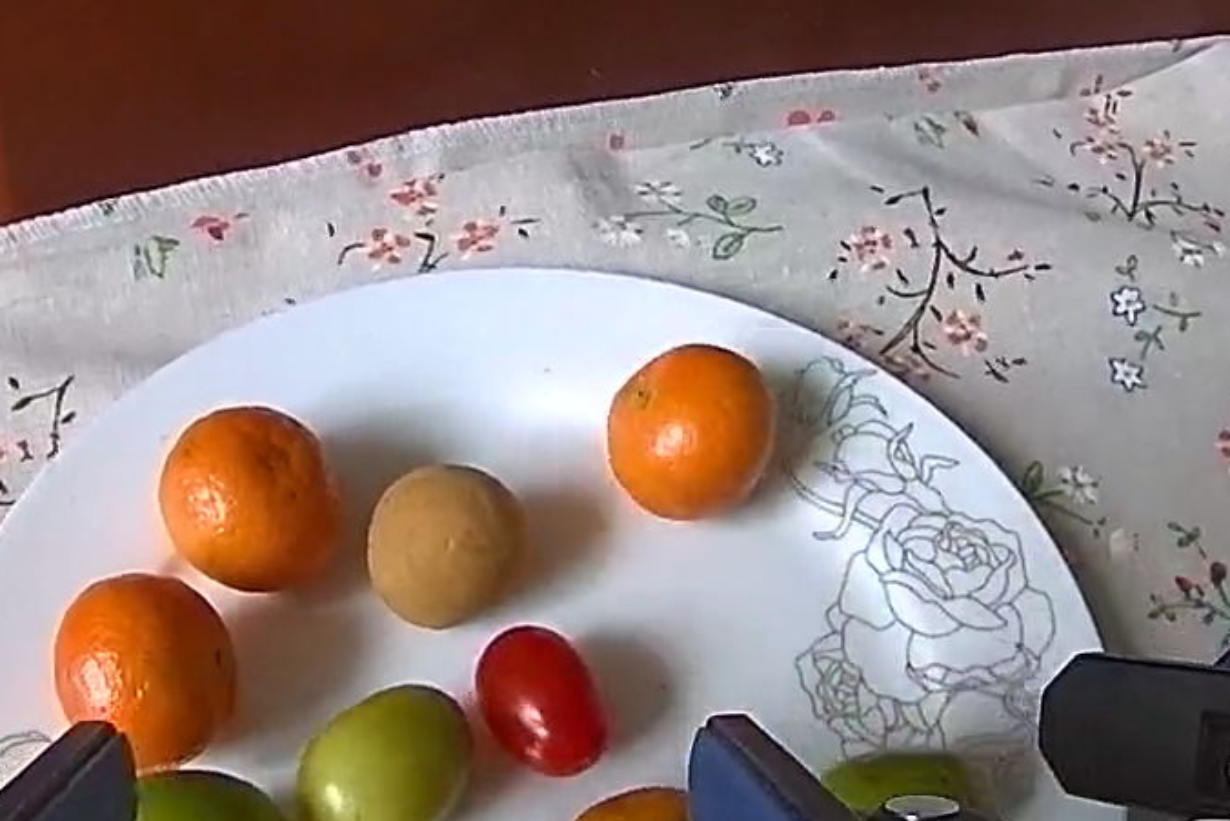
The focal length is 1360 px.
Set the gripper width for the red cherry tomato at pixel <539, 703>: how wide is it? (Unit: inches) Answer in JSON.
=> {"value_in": 0.8}
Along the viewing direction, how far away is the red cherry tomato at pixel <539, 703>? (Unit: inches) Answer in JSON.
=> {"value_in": 8.6}
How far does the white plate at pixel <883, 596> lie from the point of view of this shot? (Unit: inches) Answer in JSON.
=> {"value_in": 9.6}
